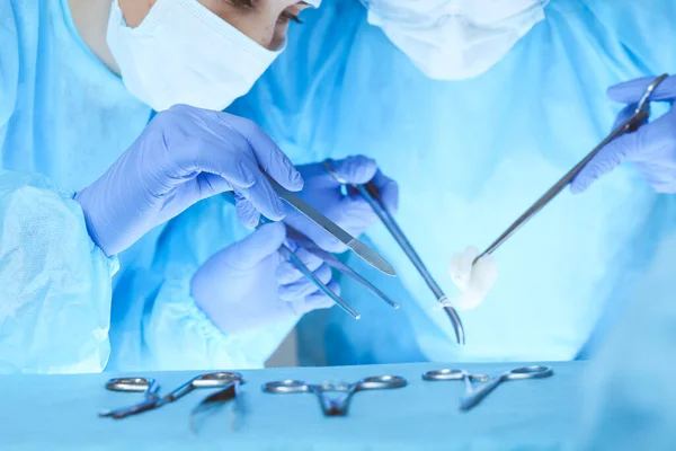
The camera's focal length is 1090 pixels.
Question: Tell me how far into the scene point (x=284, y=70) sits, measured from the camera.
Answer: Close to 103.2 centimetres.

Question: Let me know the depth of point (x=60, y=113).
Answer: Depth: 91.9 centimetres.

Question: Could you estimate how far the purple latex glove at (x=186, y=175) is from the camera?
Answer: It's about 78.7 centimetres away.

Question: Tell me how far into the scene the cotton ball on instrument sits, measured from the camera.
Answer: Close to 93.5 centimetres.

